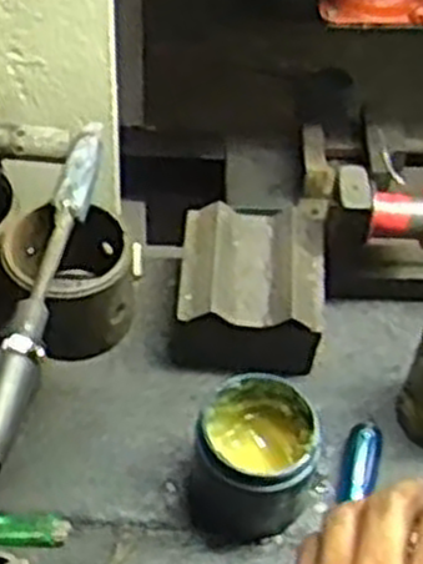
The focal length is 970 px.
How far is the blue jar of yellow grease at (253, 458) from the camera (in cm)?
74.6
